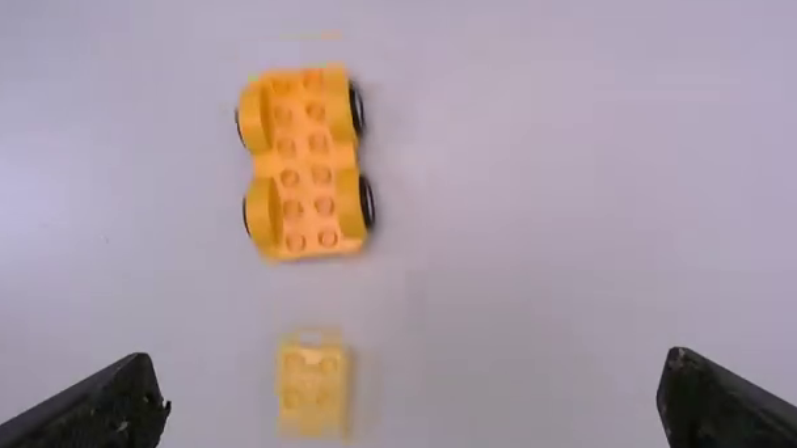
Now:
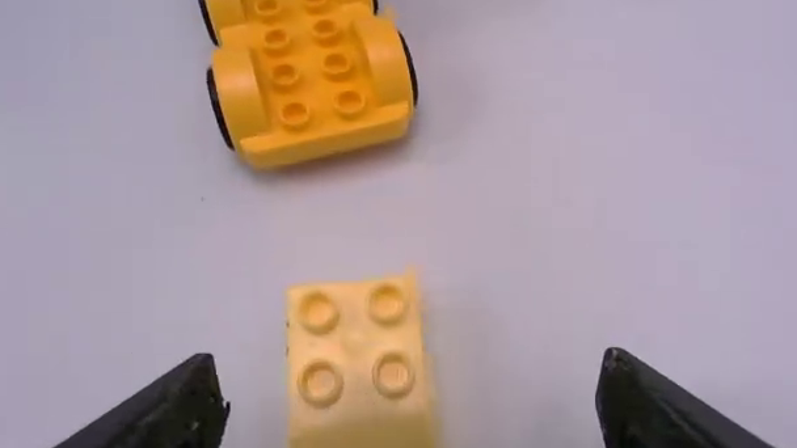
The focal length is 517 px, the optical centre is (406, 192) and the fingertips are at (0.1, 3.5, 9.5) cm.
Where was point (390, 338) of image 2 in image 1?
[326, 379]
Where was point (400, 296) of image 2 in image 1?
[335, 361]
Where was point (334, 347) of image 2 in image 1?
[299, 381]
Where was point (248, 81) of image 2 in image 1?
[265, 214]
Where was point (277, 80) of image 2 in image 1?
[285, 211]
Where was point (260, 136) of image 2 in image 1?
[272, 248]
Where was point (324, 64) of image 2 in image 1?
[314, 207]
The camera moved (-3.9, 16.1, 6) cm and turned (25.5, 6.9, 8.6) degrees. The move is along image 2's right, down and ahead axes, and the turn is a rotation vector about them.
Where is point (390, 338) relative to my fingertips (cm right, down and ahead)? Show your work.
Match in image 1: (326, 379)
Lens distortion: small
With the camera's turn undone = (326, 379) rotated by (-25.5, -6.9, -8.6) degrees = (282, 749)
Disparity in y = 749 − 338 = 411 px
Pixels from centre = 749 − 192 = 557 px
Depth = (focal length × move down − pixels from centre × move ahead) ÷ disparity = (517 × 16.1 − 557 × 6) ÷ 411 = (8323.7 − 3342) ÷ 411 = 4981.7 ÷ 411 = 12.1 cm
Right of the camera = (x − centre x) × depth ÷ focal length = (390 − 406) × 12.1 ÷ 517 = -0.4 cm
Down from the camera = (y − centre y) × depth ÷ focal length = (338 − 192) × 12.1 ÷ 517 = 3.4 cm
From the fingertips = (right, down, depth) − fingertips = (-0.4, 3.4, 12.1) − (0.1, 3.5, 9.5) = (-0.5, -0.1, 2.6) cm
If I closed now, would that point be between the fingertips? no
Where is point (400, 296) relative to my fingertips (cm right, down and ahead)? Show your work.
Match in image 1: (335, 361)
Lens distortion: small
With the camera's turn undone = (335, 361) rotated by (-25.5, -6.9, -8.6) degrees = (293, 713)
Disparity in y = 713 − 296 = 417 px
Pixels from centre = 713 − 192 = 521 px
Depth = (focal length × move down − pixels from centre × move ahead) ÷ disparity = (517 × 16.1 − 521 × 6) ÷ 417 = (8323.7 − 3126) ÷ 417 = 5197.7 ÷ 417 = 12.5 cm
Right of the camera = (x − centre x) × depth ÷ focal length = (400 − 406) × 12.5 ÷ 517 = -0.1 cm
Down from the camera = (y − centre y) × depth ÷ focal length = (296 − 192) × 12.5 ÷ 517 = 2.5 cm
From the fingertips = (right, down, depth) − fingertips = (-0.1, 2.5, 12.5) − (0.1, 3.5, 9.5) = (-0.2, -1.0, 3.0) cm
If I closed now, would that point be between the fingertips? no
